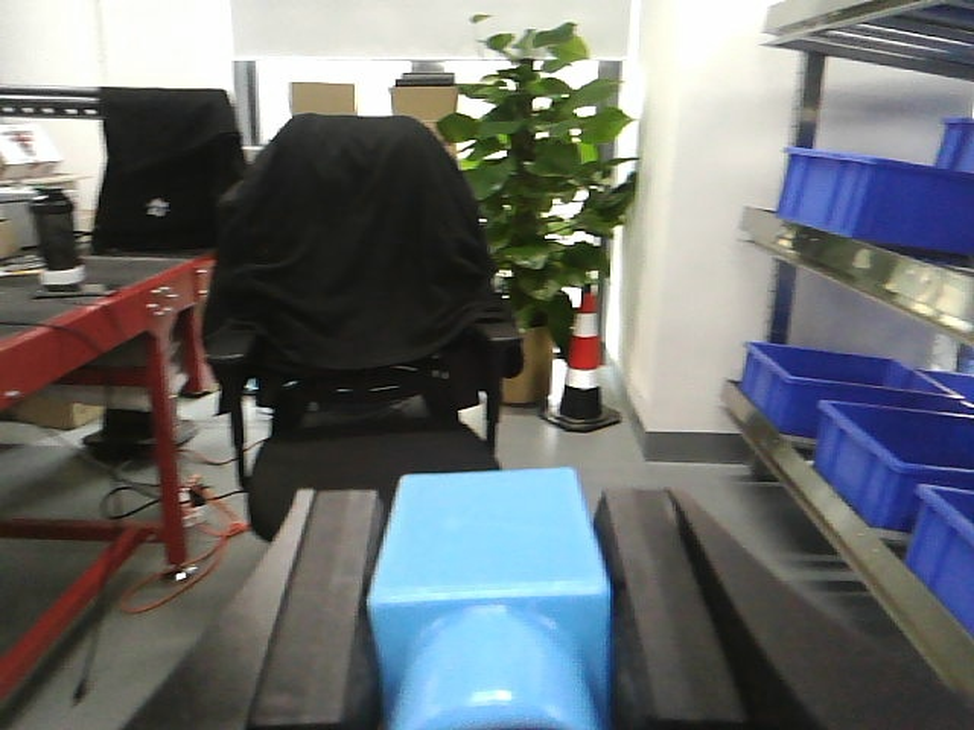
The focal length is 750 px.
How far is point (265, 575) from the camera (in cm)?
9.0
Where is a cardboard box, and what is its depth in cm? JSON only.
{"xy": [312, 98], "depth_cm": 279.0}
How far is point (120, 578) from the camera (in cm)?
188.1
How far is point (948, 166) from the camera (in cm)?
191.8
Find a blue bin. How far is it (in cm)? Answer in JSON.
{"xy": [786, 380], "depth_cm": 195.7}
